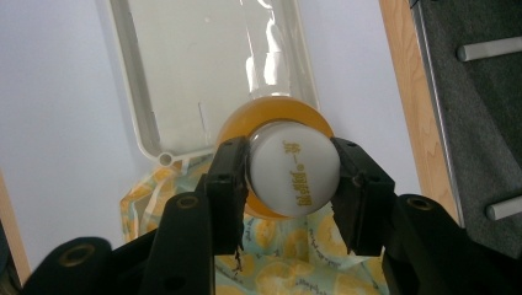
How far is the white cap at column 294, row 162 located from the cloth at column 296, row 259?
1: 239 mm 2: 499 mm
1
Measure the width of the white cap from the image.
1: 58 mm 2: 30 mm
2
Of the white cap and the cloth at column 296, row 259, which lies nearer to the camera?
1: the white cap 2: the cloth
1
